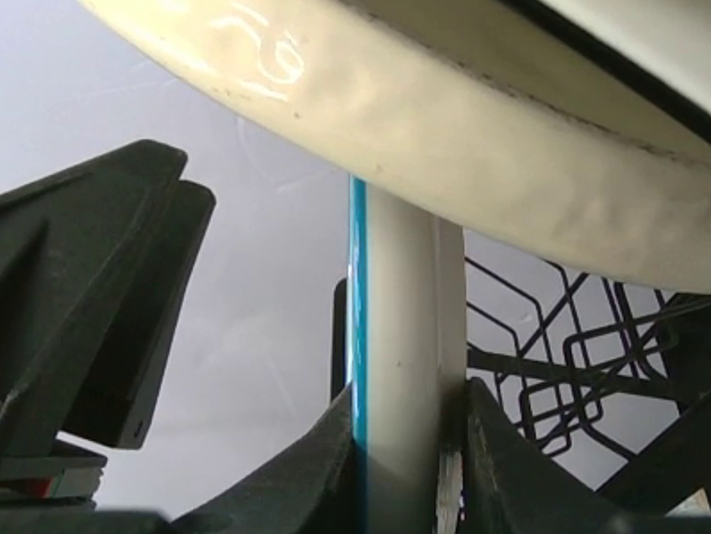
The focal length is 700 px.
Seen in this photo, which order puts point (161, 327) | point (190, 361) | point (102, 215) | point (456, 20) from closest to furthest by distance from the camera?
point (456, 20), point (102, 215), point (161, 327), point (190, 361)

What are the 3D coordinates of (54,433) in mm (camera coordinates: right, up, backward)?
(-67, -37, -161)

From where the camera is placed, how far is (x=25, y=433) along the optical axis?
0.151m

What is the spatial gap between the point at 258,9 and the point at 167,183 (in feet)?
0.318

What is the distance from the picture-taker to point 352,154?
0.089 metres

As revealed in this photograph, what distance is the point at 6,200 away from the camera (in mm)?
170

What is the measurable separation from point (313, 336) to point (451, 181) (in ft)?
1.272

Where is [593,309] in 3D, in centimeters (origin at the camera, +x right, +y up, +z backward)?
(16.7, -3.0, -47.8)

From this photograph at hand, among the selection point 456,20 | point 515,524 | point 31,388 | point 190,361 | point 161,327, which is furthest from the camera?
point 190,361

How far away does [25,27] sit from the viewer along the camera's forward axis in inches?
15.40

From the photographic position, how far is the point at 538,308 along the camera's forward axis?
457mm

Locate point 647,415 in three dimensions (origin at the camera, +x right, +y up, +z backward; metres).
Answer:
(0.223, -0.113, -0.513)

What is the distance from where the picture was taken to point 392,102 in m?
0.085

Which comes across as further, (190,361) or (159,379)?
(190,361)

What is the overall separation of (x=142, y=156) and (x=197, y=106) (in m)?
0.246

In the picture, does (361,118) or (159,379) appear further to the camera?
(159,379)

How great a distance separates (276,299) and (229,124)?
0.113 meters

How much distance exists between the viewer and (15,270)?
166 millimetres

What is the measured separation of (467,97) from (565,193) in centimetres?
1.8

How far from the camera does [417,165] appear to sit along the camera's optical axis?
0.087 metres

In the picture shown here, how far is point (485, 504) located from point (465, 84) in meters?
0.052

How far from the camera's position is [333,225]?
0.444 meters

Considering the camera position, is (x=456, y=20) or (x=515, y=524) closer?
(x=515, y=524)
